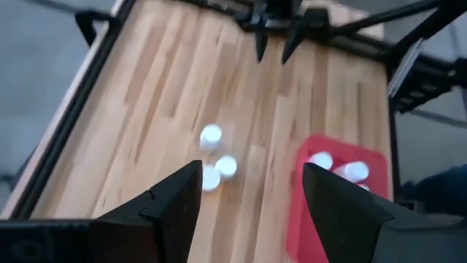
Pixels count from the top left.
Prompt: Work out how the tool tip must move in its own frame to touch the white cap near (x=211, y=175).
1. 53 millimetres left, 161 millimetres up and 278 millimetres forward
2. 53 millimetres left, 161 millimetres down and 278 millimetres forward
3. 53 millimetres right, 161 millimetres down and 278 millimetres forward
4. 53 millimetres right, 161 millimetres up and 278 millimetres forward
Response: 2. 53 millimetres left, 161 millimetres down and 278 millimetres forward

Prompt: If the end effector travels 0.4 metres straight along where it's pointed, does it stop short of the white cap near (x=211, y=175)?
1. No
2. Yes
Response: 1. No

